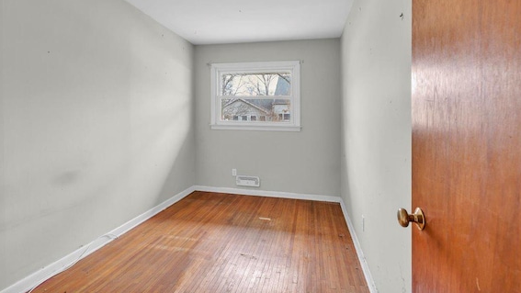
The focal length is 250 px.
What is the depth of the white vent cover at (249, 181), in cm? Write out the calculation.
Endpoints: (235, 180), (260, 182)
Physical size ≈ 39.5 cm
Apparent size = sqrt((260 - 235)^2 + (182 - 180)^2) = 25 px
Depth = focal length * physical size / apparent size = 250 * 39.5 / 25 = 395.0 cm
